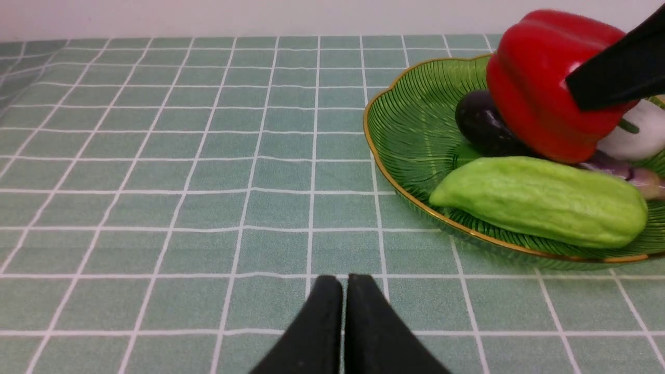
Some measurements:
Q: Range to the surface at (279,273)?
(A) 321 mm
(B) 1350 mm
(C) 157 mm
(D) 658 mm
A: (A) 321 mm
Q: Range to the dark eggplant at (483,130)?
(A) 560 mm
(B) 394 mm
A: (B) 394 mm
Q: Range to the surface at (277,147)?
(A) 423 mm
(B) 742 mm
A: (A) 423 mm
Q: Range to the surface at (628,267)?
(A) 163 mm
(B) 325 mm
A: (B) 325 mm
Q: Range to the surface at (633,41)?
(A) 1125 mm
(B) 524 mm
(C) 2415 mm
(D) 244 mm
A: (D) 244 mm
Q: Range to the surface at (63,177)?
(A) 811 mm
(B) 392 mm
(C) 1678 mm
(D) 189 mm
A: (B) 392 mm
